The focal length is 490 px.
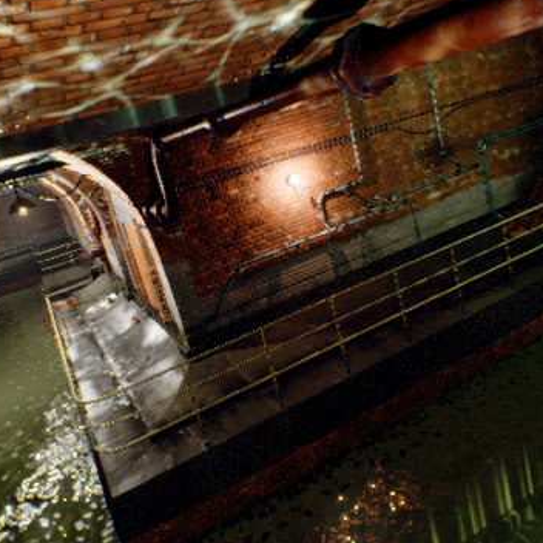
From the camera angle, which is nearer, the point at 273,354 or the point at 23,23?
the point at 23,23

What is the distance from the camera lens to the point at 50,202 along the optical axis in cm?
3006

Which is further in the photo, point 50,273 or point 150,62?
point 50,273

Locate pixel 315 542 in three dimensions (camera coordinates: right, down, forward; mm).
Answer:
(650, 4305, 8224)

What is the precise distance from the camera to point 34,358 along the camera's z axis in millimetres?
27428

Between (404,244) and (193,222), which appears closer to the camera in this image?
(193,222)

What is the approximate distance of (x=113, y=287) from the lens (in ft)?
51.2

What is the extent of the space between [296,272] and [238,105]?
6.21 meters

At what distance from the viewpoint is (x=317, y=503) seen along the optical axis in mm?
8127

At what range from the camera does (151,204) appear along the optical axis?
26.1ft

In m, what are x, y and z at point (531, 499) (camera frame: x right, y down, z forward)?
(5.03, 4.44, 10.48)

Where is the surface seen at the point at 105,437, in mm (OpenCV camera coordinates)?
(-2716, 2662, 7899)

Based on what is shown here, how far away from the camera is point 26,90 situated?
2.52 meters

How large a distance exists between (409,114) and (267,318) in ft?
17.5

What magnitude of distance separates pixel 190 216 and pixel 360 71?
645 cm

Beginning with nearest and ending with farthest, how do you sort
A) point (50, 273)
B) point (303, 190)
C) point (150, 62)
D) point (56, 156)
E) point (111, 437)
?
point (150, 62), point (56, 156), point (111, 437), point (303, 190), point (50, 273)

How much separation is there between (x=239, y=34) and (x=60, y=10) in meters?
1.25

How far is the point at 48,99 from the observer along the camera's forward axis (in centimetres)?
274

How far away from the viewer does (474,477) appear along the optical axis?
9.78 meters

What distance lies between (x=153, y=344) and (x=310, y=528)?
4635 mm

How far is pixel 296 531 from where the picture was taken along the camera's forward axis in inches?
316

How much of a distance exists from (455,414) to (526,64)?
334 inches

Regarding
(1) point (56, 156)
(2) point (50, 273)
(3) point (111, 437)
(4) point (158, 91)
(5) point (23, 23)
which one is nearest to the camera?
(5) point (23, 23)
